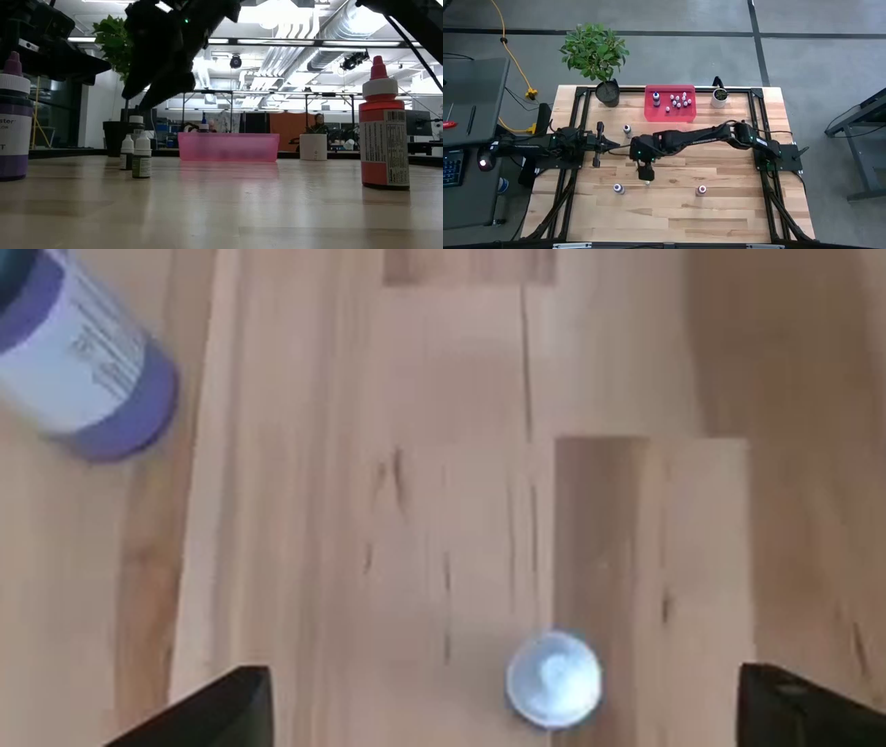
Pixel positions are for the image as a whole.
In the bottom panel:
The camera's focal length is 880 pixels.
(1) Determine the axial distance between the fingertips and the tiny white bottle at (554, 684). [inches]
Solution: About 1.7 in
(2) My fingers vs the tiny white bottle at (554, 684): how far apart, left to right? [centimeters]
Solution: Right 1.1 cm
